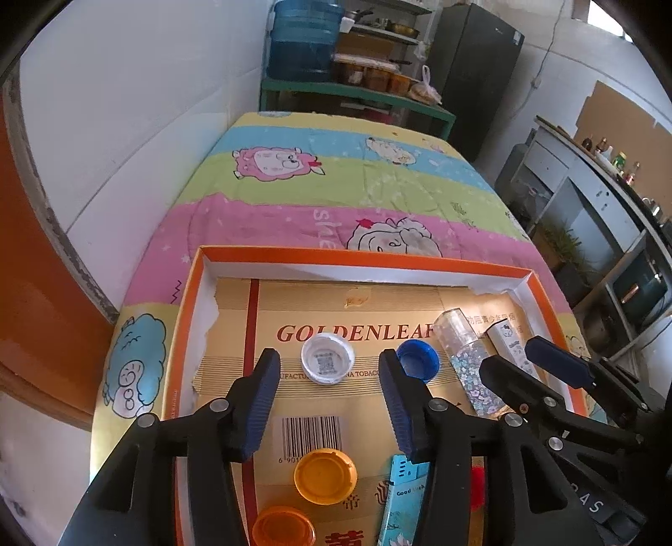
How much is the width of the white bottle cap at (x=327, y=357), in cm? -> Roughly 3 centimetres.
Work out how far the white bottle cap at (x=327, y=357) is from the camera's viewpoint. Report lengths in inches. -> It's 6 inches away.
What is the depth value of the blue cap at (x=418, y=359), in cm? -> Roughly 16 centimetres from the viewpoint.
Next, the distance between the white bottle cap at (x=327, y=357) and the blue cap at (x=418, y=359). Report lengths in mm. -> About 60 millimetres, straight-line.
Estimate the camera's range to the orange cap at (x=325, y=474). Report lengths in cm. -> The camera is 10 centimetres from the orange cap at (x=325, y=474).
